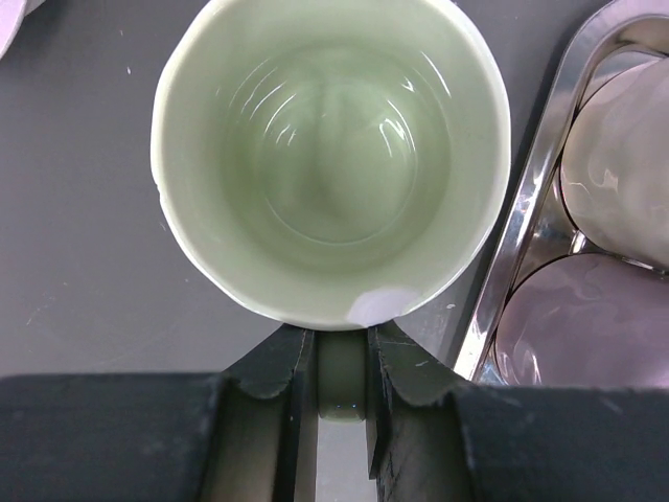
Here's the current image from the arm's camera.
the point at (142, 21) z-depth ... 7 in
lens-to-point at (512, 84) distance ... 7 in
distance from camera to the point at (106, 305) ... 8 in
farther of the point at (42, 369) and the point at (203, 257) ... the point at (42, 369)
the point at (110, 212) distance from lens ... 7 in
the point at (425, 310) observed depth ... 8 in
